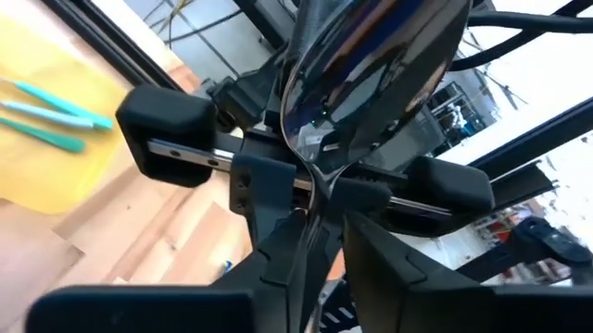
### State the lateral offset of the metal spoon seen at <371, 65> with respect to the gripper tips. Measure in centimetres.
right: 1.4 cm

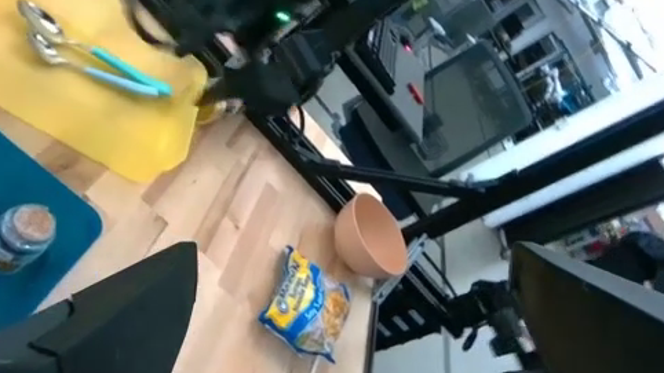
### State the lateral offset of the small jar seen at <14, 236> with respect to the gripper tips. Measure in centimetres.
left: 23.1 cm

